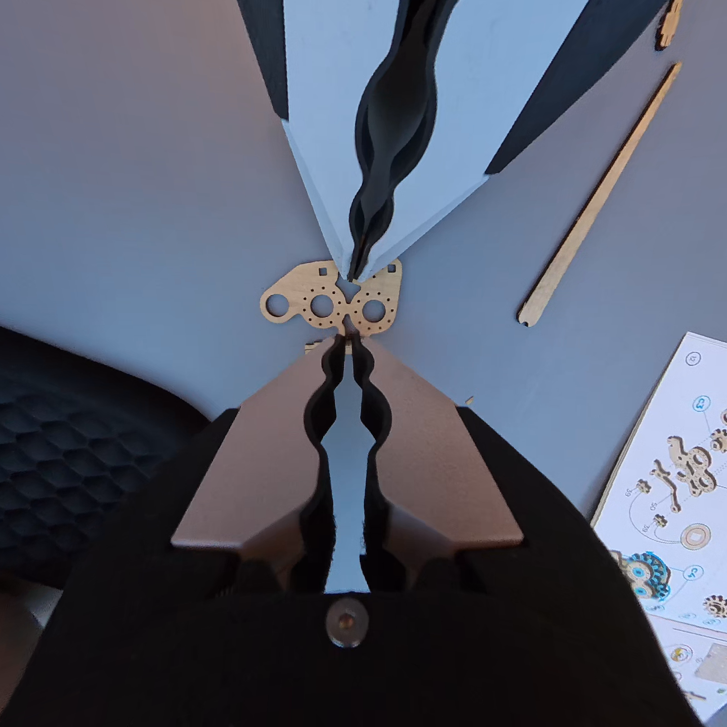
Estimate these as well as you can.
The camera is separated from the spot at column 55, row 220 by 6.0 inches.
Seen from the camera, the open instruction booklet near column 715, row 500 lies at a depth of 7.3 inches.
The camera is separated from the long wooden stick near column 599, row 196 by 5.9 inches.
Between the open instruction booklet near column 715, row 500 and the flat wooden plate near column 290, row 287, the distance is 9.2 inches.
